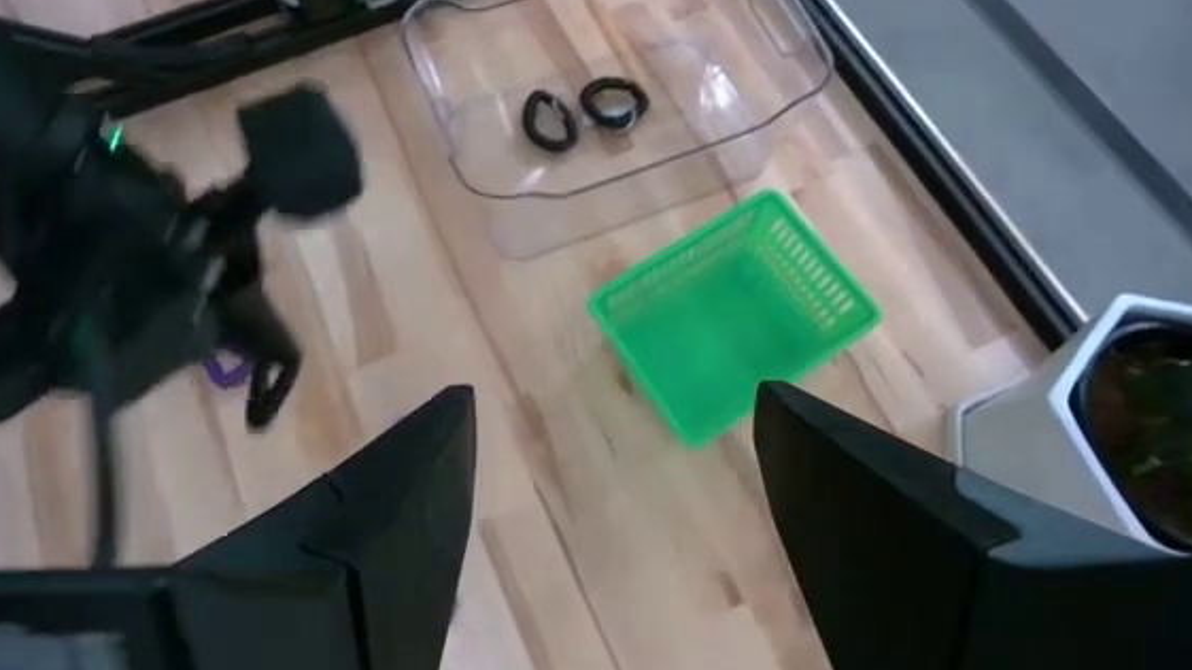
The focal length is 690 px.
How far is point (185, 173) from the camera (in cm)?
53.8
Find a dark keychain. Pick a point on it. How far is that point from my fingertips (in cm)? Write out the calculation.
Where the fingertips would meet: pixel (631, 422), depth: about 10.9 cm
Dark keychain: pixel (540, 101), depth: about 55.2 cm
Ahead = object depth - fingertip depth = 55.2 - 10.9 = 44.3 cm
Right of the fingertips: about -2.9 cm
Down from the fingertips: about -18.0 cm
Straight-line distance = sqrt(ahead^2 + right^2 + down^2) = sqrt(44.3^2 + (-2.9)^2 + (-18.0)^2) = 47.9 cm
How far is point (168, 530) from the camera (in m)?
0.437
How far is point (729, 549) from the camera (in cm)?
43.1
